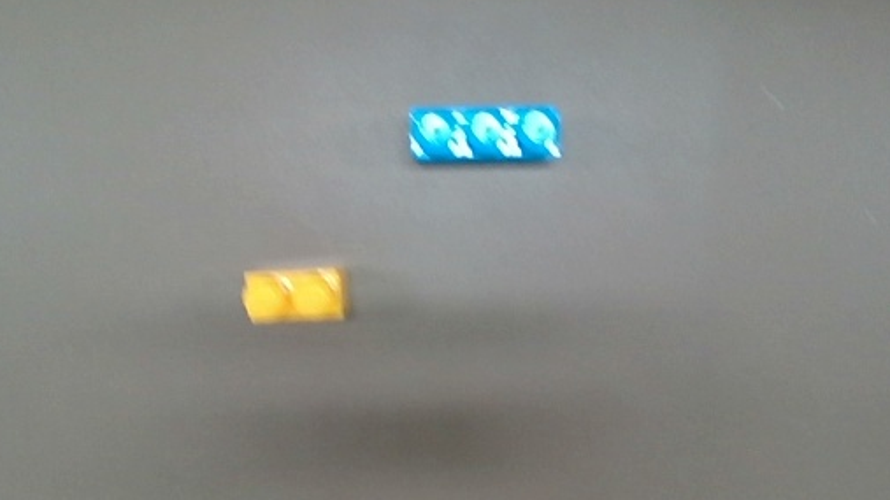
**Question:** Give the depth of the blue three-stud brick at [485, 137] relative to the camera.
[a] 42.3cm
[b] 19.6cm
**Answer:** [a] 42.3cm

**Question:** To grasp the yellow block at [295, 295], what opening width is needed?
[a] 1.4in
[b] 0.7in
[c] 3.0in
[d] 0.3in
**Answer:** [a] 1.4in

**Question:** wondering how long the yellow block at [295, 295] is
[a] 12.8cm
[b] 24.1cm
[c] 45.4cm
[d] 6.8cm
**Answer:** [d] 6.8cm

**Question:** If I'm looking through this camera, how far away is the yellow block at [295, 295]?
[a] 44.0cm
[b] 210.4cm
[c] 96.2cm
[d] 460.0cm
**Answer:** [a] 44.0cm

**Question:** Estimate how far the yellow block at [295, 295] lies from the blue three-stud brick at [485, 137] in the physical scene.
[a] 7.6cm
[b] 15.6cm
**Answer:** [b] 15.6cm

